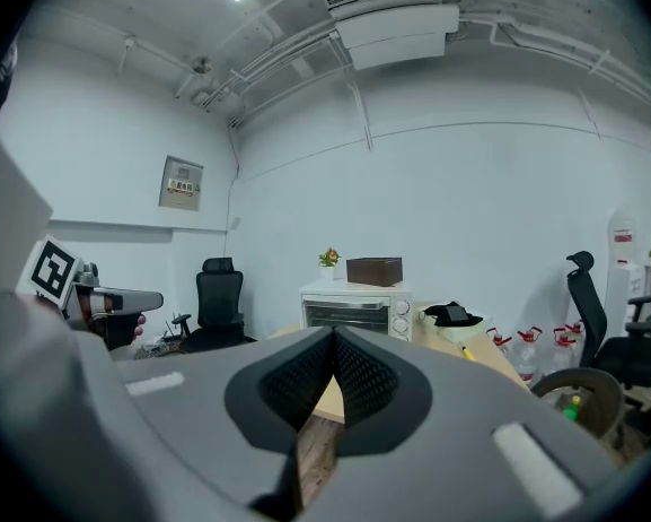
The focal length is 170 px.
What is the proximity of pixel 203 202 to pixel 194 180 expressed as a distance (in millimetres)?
289

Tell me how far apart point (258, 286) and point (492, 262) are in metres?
2.25

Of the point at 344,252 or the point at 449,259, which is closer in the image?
the point at 449,259

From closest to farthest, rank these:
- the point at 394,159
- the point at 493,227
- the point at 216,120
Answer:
the point at 493,227, the point at 394,159, the point at 216,120

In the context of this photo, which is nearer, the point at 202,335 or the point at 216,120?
the point at 202,335

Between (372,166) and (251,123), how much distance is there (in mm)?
1973

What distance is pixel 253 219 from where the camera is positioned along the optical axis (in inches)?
76.50

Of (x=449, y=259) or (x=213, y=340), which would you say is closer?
(x=449, y=259)

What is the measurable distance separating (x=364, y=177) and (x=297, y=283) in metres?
1.17

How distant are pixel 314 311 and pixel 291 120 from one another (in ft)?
6.83

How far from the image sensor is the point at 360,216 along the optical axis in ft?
4.47

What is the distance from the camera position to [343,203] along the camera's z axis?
4.665 feet

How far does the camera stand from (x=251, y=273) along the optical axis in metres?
2.01

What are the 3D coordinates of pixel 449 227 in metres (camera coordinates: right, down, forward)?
(0.903, -0.230, 1.055)

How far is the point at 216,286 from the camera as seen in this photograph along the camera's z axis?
165.7cm

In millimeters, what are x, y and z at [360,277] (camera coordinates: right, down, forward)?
(141, 67, 682)

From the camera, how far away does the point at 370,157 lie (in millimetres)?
1280

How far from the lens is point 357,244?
1.39 meters

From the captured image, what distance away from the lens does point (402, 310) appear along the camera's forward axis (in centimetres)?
51.8

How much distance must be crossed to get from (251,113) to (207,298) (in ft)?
7.83

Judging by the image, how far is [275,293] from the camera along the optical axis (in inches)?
72.34

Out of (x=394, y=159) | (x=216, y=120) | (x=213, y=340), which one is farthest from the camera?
(x=216, y=120)

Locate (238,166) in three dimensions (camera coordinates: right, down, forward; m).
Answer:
(-1.230, -1.289, 2.046)
